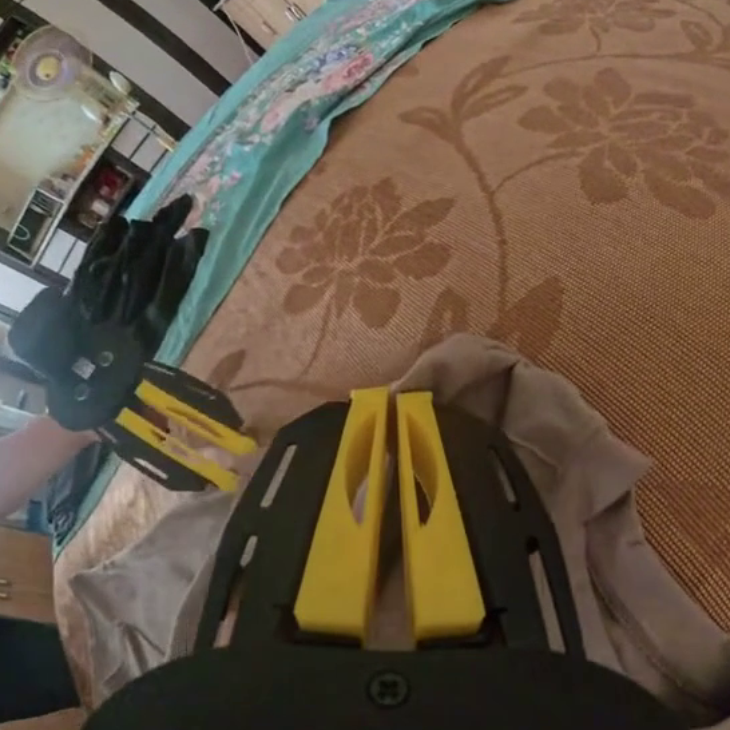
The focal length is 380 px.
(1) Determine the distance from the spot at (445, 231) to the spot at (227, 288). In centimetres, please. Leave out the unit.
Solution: 37.4
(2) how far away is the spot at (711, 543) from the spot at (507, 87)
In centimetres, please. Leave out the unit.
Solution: 53.6
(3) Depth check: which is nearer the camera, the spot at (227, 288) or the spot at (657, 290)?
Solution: spot at (657, 290)
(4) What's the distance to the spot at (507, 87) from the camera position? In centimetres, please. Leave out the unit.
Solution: 40.3
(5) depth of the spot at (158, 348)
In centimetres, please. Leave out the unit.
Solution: 66.1
